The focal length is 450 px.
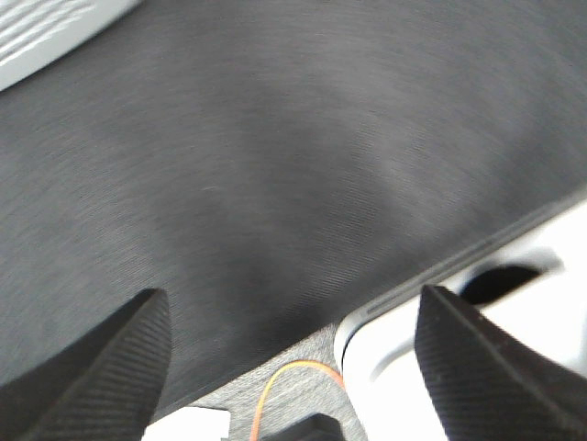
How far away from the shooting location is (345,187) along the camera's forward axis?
0.293 meters

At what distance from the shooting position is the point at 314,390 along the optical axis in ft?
3.176

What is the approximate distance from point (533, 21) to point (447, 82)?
7.1 centimetres

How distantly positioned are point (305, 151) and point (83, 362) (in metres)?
0.227

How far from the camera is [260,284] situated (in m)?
0.287

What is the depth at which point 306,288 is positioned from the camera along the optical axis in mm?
288

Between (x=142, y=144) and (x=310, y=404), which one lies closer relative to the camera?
(x=142, y=144)

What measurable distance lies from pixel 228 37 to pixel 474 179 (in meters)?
0.186

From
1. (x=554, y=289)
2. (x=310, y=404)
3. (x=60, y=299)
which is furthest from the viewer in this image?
(x=310, y=404)

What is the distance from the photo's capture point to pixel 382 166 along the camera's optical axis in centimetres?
29.5

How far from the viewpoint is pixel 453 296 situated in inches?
4.34

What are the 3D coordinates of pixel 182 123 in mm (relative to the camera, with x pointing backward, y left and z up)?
(-294, 71, 50)

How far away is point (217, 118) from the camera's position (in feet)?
0.968

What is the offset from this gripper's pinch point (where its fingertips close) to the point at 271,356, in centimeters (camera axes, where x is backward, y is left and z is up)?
(-16.6, 1.3, -6.7)

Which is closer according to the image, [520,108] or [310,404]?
[520,108]

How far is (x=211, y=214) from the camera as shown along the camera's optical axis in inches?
11.43

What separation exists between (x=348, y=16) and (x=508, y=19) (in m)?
0.107

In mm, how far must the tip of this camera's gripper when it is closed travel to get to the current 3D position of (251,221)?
172

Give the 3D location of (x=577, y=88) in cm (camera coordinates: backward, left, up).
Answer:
(-30.3, -18.9, 7.4)

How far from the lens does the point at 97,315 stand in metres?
0.284

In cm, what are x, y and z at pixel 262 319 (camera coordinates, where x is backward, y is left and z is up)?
(-28.6, 1.8, -7.5)

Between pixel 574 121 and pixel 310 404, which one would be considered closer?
pixel 574 121

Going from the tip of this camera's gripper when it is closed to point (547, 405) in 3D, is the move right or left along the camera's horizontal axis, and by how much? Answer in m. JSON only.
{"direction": "right", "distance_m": 0.038}

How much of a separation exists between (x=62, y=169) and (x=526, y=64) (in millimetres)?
309

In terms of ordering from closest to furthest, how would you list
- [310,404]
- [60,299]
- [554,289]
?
1. [60,299]
2. [554,289]
3. [310,404]

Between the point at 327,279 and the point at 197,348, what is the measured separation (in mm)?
92

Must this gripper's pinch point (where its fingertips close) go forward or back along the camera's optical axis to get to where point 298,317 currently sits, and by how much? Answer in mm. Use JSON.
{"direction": "forward", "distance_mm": 166}
